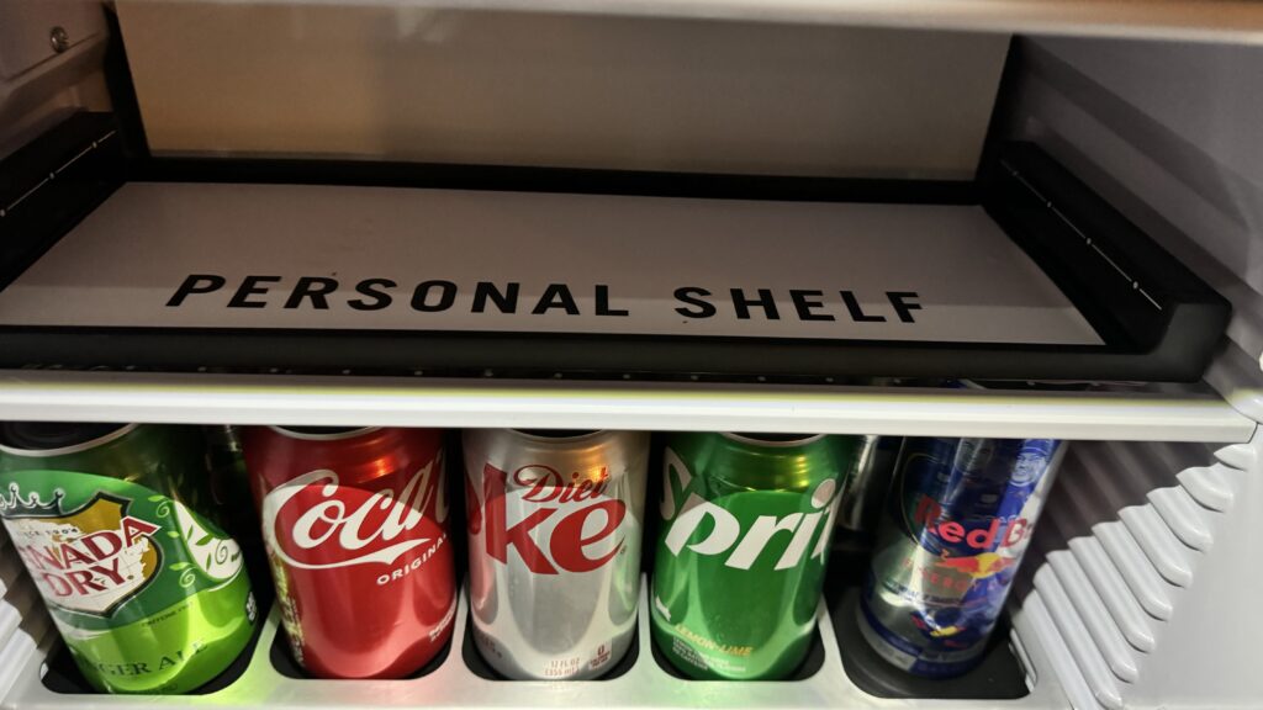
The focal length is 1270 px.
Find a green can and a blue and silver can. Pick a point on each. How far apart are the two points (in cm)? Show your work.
Green can: pixel (744, 550), depth ≈ 44.5 cm
Blue and silver can: pixel (952, 547), depth ≈ 46.4 cm
Offset across the image ≈ 7.8 cm
Depth offset = 46.4 - 44.5 = 1.9 cm
Total distance = sqrt(offset across the image^2 + depth offset^2) = sqrt(7.8^2 + 1.9^2) = 8.0 cm
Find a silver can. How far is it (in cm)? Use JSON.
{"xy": [555, 549], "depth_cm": 44.0}
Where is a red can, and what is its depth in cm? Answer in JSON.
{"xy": [357, 546], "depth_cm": 43.5}
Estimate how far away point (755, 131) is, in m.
0.50
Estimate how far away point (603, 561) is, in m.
0.45
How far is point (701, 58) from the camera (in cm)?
48.7
